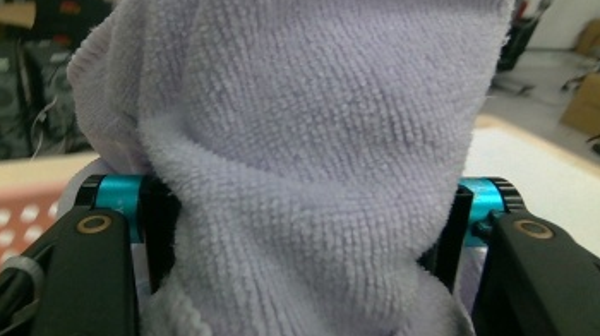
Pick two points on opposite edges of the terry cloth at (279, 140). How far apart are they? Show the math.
Physical size ≈ 8.9 cm
Endpoints: (90, 140), (470, 140)
Size in pixels = 470 − 90 = 380 px
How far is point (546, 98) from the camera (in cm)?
303.7
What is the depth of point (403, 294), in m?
0.06
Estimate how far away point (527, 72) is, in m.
3.73
